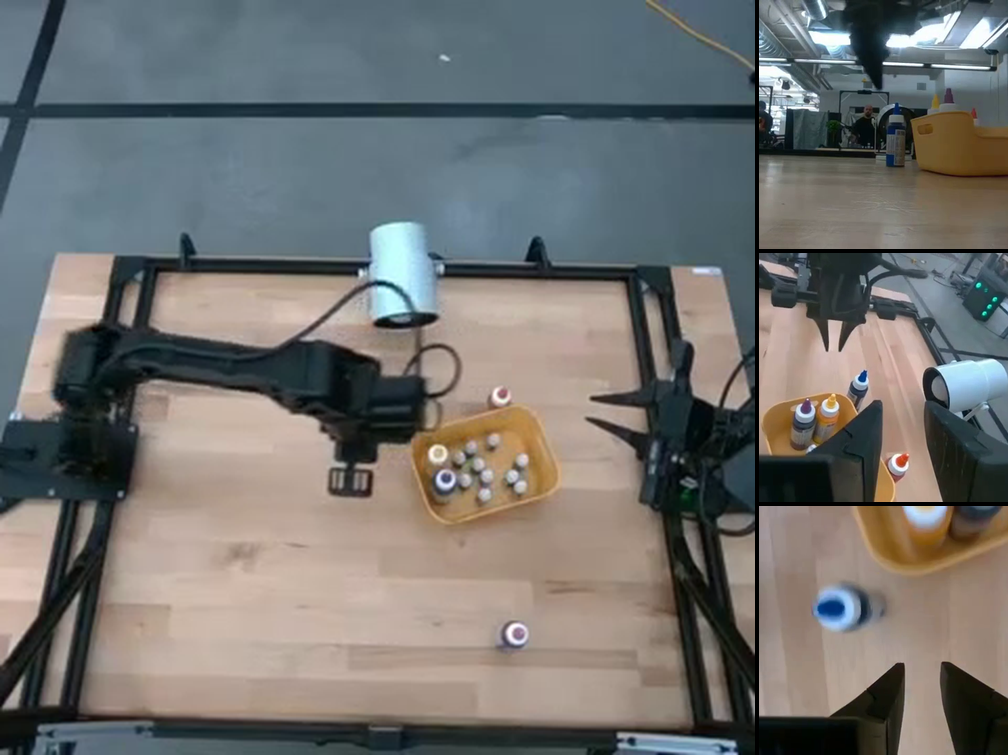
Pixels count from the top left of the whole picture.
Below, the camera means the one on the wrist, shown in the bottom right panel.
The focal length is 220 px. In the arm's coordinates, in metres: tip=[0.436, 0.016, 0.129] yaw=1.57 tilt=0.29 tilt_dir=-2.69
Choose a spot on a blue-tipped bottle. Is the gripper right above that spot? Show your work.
Blue-tipped bottle: at (843, 608)
Going straight down, the gripper lands at: (929, 640)
Offset right in the image ~ -0.053 m
Offset up in the image ~ 0.031 m
Image right, in the arm's axes = (cos(yaw), sin(yaw)) = (cos(1.57), sin(1.57)) = (0.001, 1.000)
Image up, in the arm's axes = (-sin(yaw), cos(yaw)) = (-1.000, 0.001)
Move = offset right * image right + offset up * image up = -0.053 * (0.001, 1.000) + 0.031 * (-1.000, 0.001) = (-0.031, -0.053) m
New position = tip + move = (0.436, 0.016) + (-0.031, -0.053) = (0.405, -0.037) m
Length of the move = sqrt((-0.031)**2 + (-0.053)**2) = 0.061 m
Lined up (within 0.02 m)? 0.061 >= 0.02, so no
